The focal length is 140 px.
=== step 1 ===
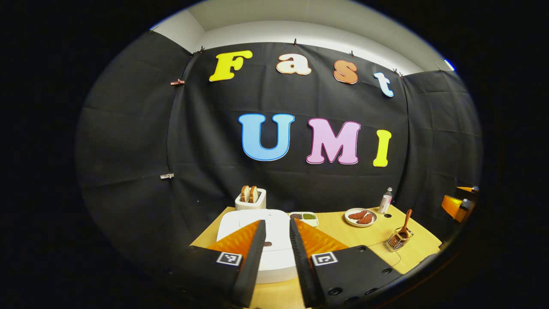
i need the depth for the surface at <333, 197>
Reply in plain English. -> By my estimate, the surface at <333, 197> is 0.812 m from the camera.
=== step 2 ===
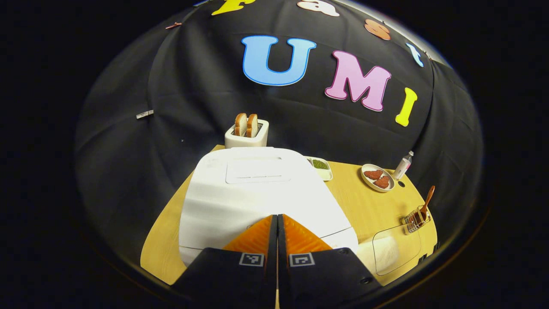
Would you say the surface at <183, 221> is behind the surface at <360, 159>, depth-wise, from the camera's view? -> No.
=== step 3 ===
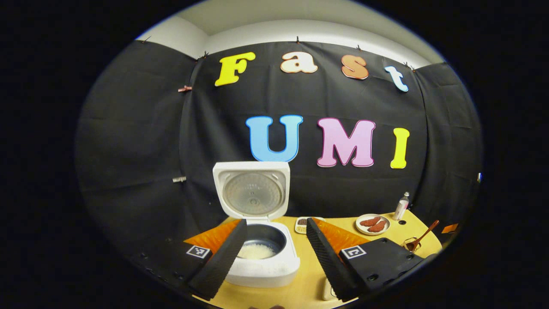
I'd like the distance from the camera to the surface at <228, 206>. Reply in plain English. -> Along the camera's viewing axis, the surface at <228, 206> is 0.441 m out.
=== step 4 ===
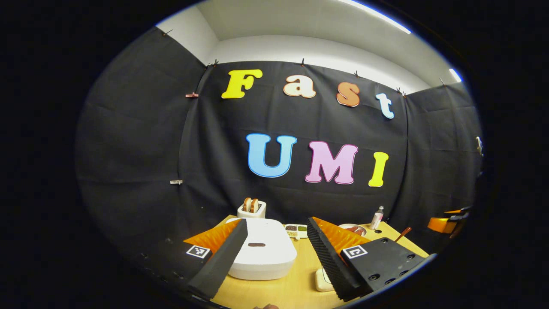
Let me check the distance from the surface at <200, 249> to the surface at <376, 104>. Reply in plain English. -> The surface at <376, 104> lies at a distance from the surface at <200, 249> of about 1.296 m.
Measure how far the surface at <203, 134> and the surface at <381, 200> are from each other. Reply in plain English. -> The distance separating the surface at <203, 134> and the surface at <381, 200> is roughly 1.427 m.
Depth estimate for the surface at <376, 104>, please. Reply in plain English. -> From where the picture was taken, the surface at <376, 104> is about 0.822 m away.
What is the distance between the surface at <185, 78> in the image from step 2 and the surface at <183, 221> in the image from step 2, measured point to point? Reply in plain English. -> The distance separating the surface at <185, 78> in the image from step 2 and the surface at <183, 221> in the image from step 2 is roughly 0.677 m.
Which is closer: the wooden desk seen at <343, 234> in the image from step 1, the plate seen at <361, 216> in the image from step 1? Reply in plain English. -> Of the wooden desk seen at <343, 234> in the image from step 1 and the plate seen at <361, 216> in the image from step 1, the camera is closer to the wooden desk.
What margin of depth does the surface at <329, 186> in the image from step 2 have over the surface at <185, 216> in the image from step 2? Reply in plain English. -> Compared with the surface at <185, 216> in the image from step 2, the surface at <329, 186> in the image from step 2 is farther from the lens by 0.345 m.
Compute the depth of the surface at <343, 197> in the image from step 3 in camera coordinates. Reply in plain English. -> The surface at <343, 197> in the image from step 3 lies at roughly 0.725 m from the camera.
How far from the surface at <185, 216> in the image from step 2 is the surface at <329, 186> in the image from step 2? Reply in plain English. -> The segment joining the surface at <329, 186> in the image from step 2 and the surface at <185, 216> in the image from step 2 has a length of 0.479 m.
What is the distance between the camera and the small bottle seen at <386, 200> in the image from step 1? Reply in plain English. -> The small bottle seen at <386, 200> in the image from step 1 has a depth from the camera of 0.577 m.
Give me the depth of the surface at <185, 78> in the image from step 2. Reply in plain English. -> The distance from the camera to the surface at <185, 78> in the image from step 2 comes out to 0.438 m.
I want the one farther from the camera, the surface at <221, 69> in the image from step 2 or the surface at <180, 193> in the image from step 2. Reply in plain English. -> Measured from the camera, the farther of the surface at <221, 69> in the image from step 2 and the surface at <180, 193> in the image from step 2 is the surface at <221, 69> in the image from step 2.
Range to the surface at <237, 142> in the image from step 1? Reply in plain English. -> Looking through the camera, the surface at <237, 142> in the image from step 1 is about 0.784 m away.
